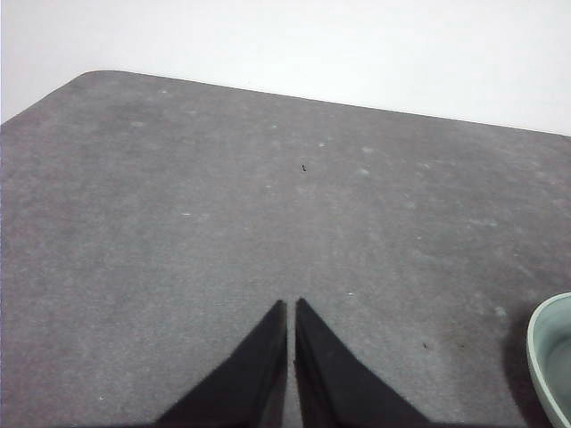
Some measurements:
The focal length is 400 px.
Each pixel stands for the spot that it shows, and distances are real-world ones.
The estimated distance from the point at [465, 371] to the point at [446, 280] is 9.2 centimetres.
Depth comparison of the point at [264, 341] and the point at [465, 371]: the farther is the point at [465, 371].
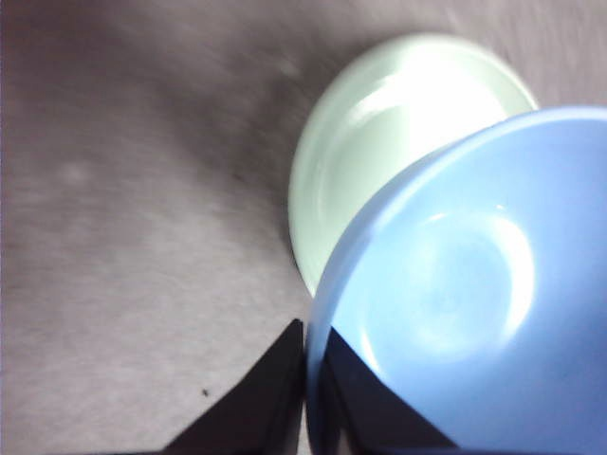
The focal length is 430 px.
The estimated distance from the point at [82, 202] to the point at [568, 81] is 34.9 centimetres.
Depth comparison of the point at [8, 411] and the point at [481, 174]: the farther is the point at [8, 411].
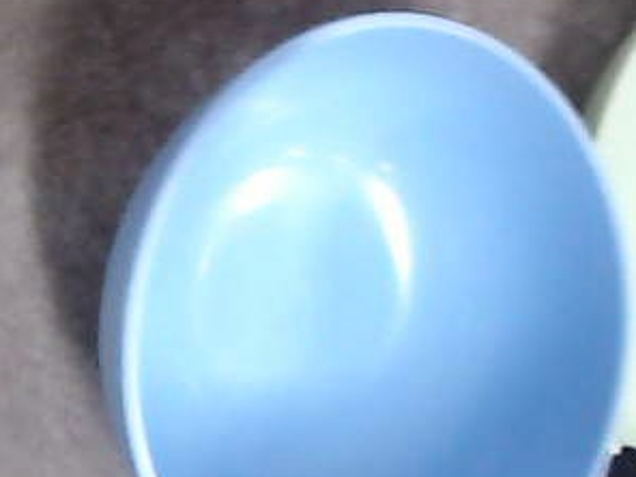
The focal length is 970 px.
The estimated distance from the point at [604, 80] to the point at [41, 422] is 18.9 centimetres.
